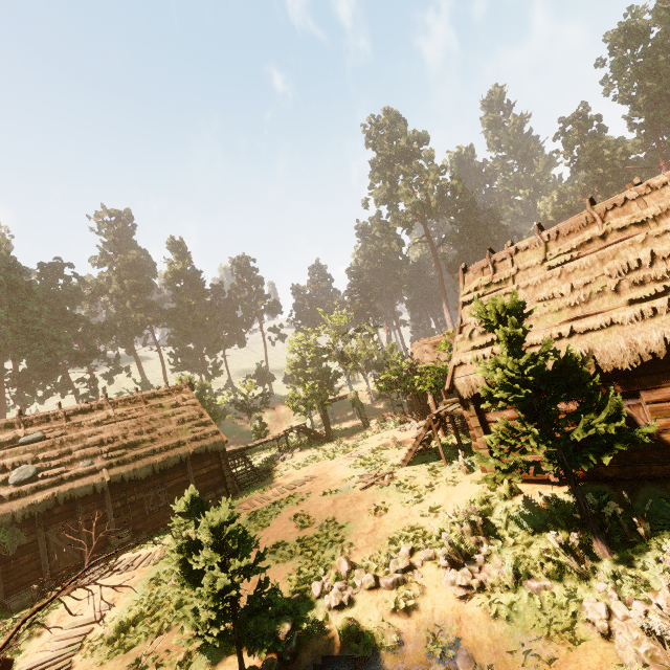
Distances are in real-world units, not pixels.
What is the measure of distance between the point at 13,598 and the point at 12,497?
13.0 ft

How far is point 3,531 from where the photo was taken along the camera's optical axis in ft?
46.3

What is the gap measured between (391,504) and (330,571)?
11.6ft

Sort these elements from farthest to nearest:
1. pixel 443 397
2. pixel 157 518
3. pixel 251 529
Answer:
pixel 443 397 > pixel 157 518 > pixel 251 529

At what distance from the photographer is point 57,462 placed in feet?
54.2

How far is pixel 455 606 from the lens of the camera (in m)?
7.95

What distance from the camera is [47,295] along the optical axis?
4325 cm

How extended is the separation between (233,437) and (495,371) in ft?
147

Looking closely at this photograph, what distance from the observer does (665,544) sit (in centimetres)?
629

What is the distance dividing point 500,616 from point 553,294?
8917mm

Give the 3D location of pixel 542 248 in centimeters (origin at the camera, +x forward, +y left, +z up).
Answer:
(1220, -756, 314)

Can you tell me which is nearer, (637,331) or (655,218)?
(637,331)

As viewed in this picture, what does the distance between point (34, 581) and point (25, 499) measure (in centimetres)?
338

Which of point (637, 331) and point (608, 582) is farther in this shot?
point (637, 331)

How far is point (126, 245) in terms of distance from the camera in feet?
208

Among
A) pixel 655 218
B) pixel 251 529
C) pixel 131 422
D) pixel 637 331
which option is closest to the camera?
pixel 637 331

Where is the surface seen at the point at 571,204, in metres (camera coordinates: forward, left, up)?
(58.34, -41.11, 22.70)

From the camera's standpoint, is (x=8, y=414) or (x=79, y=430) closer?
(x=79, y=430)

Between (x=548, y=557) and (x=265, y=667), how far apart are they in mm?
6734

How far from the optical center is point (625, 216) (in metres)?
10.6

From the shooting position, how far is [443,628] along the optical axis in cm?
759

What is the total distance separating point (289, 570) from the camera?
10.5 meters

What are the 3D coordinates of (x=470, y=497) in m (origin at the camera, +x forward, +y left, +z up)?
(11.05, -4.47, -5.37)
